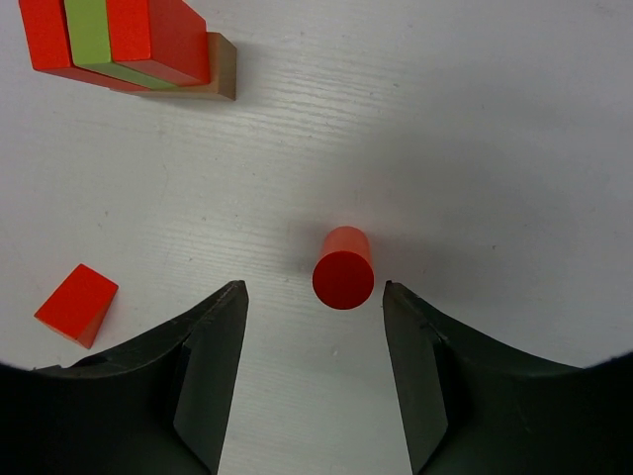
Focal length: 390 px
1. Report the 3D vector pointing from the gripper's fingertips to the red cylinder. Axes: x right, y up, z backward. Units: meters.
(0.012, 0.007, 0.000)
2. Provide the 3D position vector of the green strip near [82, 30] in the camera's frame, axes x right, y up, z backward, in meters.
(-0.069, 0.061, -0.115)
